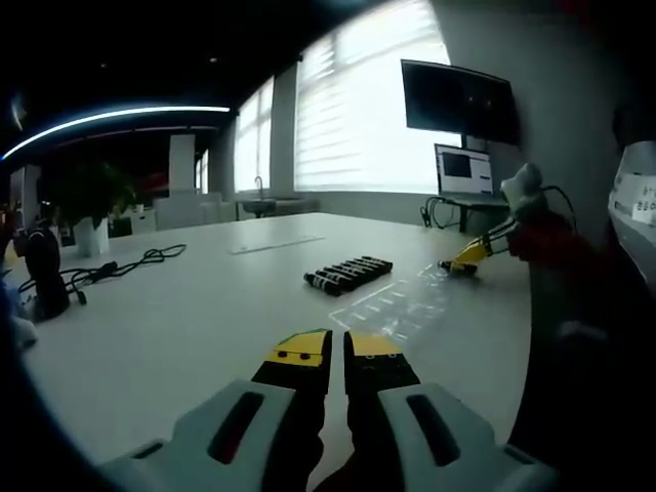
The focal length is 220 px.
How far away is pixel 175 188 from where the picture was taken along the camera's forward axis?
3937mm

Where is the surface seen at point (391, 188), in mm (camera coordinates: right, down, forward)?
(474, -471, 1756)

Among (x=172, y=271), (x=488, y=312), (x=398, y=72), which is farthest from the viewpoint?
(x=398, y=72)

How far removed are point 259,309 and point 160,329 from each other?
6.18 inches

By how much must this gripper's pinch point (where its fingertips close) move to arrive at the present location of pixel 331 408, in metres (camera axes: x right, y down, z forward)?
(0.000, 0.073, 0.005)

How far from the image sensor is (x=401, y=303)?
30.1 centimetres

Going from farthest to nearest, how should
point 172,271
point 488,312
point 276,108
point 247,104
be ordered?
point 247,104, point 276,108, point 172,271, point 488,312

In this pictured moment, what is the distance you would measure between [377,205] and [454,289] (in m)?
1.629

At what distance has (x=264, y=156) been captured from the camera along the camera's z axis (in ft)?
10.730

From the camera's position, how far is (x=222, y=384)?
0.143 metres

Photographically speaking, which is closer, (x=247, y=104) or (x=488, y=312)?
(x=488, y=312)

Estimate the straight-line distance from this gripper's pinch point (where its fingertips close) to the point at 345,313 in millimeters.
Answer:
166

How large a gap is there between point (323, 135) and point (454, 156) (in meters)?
1.618

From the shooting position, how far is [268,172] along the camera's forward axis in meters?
3.237

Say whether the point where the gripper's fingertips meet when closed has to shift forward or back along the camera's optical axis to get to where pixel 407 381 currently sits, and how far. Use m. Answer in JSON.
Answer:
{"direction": "back", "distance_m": 0.058}

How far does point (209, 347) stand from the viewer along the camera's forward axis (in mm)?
193

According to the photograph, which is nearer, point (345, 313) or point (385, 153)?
point (345, 313)

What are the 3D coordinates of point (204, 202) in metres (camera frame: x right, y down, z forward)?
(-1.093, -0.347, 1.566)

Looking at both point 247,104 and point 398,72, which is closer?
point 398,72

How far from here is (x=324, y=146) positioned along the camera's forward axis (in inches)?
88.42

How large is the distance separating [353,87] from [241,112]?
335.7 cm

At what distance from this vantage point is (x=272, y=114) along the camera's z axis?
9.716ft

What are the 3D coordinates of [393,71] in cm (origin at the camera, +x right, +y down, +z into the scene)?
(52.4, -155.4, 144.8)

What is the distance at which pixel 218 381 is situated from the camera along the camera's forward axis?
0.479 feet

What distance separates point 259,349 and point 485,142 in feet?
5.065

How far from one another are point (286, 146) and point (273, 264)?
8.877ft

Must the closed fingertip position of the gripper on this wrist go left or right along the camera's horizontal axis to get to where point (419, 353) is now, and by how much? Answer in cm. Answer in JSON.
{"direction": "right", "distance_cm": 8.8}
